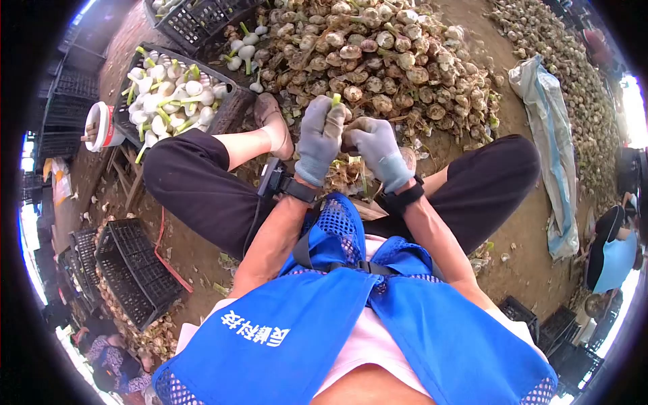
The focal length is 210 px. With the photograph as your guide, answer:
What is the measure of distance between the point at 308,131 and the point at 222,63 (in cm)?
60.8

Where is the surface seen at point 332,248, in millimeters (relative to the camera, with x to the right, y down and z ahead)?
(-8, 71, 299)

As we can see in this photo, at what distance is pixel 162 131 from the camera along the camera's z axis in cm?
40.4

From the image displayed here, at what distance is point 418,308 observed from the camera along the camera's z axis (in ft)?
0.510

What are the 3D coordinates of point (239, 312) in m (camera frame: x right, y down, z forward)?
(-0.103, 0.118, 0.179)

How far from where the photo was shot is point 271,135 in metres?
0.535

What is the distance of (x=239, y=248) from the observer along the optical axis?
333 millimetres

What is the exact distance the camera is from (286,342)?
129mm

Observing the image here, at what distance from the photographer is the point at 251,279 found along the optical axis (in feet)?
0.908

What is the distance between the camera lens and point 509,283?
0.656 meters

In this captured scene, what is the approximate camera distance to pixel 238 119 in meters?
0.621

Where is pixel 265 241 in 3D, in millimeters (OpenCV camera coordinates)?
(-110, 63, 298)

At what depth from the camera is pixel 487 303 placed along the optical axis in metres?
0.186

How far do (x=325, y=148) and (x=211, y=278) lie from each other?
739 mm

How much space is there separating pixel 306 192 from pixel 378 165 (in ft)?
0.362

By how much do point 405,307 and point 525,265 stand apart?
0.977 m

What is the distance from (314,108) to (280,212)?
6.48 inches
